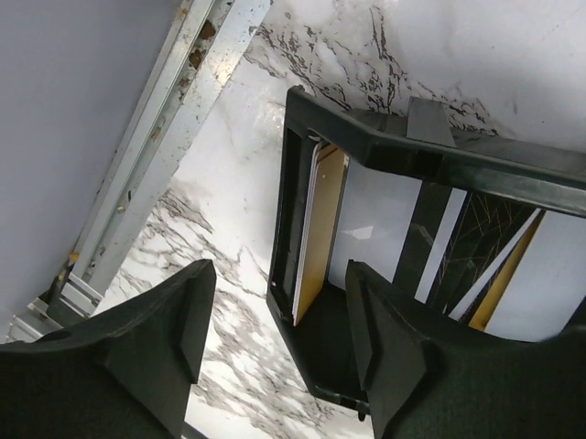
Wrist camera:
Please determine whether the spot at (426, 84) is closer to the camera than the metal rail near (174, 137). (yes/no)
Yes.
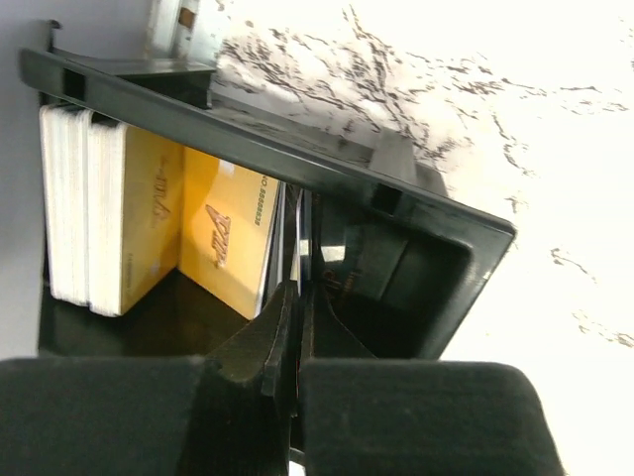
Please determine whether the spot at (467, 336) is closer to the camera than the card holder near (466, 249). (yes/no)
No.
